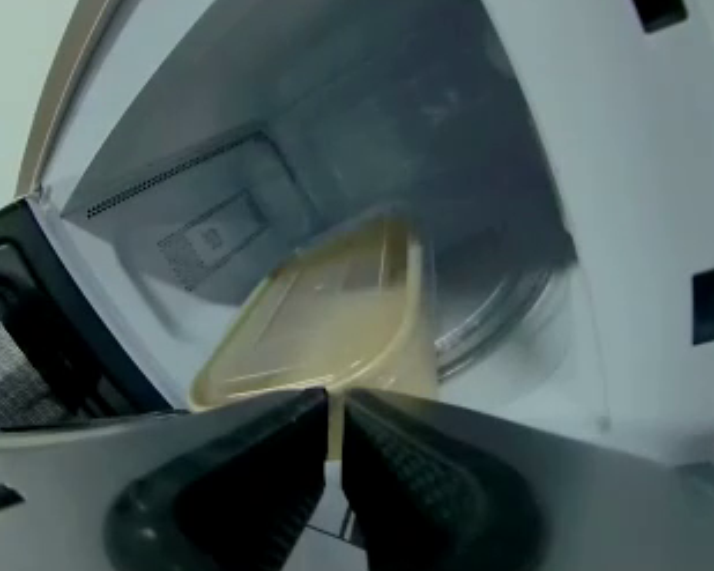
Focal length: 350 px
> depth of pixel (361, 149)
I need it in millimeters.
Roughly 369 mm
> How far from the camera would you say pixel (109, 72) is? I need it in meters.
Roughly 0.100 m
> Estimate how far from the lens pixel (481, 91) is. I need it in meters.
Roughly 0.278 m
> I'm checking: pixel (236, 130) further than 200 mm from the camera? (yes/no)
Yes
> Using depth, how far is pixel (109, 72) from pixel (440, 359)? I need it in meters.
Roughly 0.197 m
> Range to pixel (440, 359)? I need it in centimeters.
Roughly 17.7 cm
